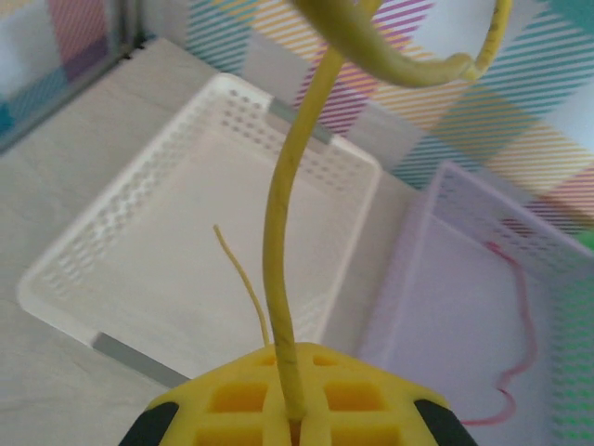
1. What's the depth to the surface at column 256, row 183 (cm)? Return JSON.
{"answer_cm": 44}
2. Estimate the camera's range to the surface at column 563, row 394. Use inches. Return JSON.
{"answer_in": 16}
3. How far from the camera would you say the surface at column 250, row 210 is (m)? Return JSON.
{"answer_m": 0.42}
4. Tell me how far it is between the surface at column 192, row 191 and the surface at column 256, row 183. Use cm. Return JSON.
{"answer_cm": 8}
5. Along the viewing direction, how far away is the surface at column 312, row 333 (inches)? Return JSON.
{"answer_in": 12}
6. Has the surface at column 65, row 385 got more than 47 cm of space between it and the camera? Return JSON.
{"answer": false}
